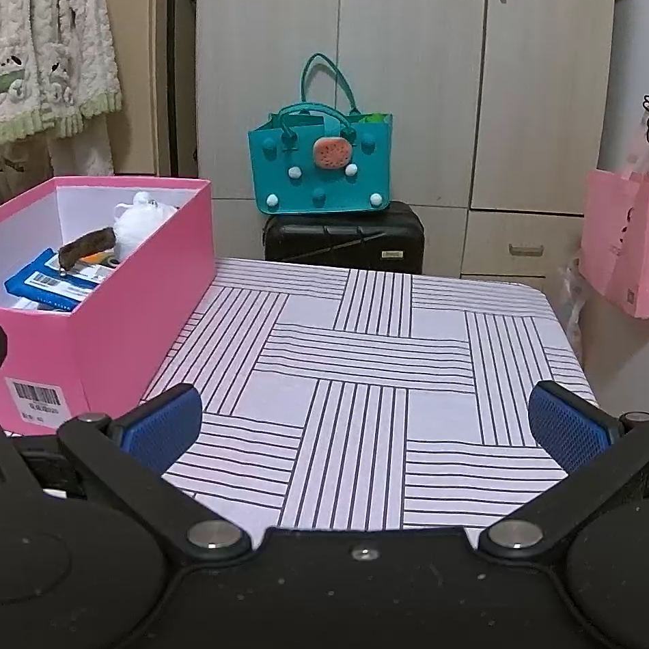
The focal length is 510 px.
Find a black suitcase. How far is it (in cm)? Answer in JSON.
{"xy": [388, 238], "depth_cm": 110.3}
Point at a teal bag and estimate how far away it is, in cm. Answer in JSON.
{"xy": [315, 158], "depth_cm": 104.7}
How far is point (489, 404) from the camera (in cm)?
38.4
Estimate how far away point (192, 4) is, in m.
1.333
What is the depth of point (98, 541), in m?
0.050
